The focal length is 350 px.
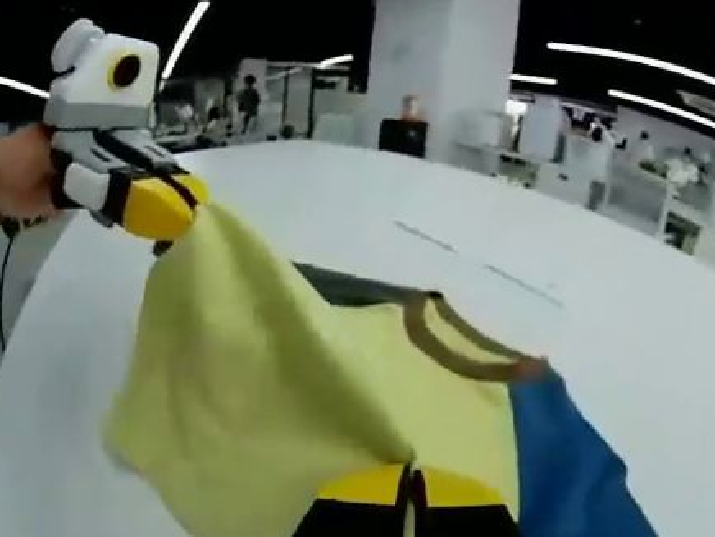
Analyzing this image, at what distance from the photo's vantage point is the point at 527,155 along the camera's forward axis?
2.163 meters

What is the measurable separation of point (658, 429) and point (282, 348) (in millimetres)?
259

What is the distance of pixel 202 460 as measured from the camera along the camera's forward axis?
0.134m

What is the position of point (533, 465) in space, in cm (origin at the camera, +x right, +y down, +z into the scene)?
(9.5, 10.7, 15.0)

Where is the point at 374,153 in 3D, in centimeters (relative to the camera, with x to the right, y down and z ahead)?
(6.0, -45.9, 133.8)

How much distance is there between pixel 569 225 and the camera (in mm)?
610

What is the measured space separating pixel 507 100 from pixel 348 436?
3.650m

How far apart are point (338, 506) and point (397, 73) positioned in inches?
134.37

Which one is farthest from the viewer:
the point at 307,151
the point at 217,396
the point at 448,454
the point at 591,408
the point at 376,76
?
the point at 376,76

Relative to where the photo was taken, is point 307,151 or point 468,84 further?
point 468,84

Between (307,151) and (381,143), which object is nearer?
(307,151)

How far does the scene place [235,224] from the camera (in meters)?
0.154

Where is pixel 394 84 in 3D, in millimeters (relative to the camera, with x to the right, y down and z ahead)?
(296, -1737, 2945)

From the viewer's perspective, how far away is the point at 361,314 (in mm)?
286

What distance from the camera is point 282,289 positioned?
141mm

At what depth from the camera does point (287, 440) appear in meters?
0.129

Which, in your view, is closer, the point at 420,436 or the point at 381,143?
the point at 420,436

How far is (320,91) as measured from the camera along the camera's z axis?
533.9 cm

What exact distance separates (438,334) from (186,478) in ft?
0.673

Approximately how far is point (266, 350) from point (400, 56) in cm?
337.5

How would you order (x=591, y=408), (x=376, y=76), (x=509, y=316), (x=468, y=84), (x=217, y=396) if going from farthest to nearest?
1. (x=376, y=76)
2. (x=468, y=84)
3. (x=509, y=316)
4. (x=591, y=408)
5. (x=217, y=396)

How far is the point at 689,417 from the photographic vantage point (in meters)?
0.161

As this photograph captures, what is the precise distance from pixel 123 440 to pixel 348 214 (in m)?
0.464
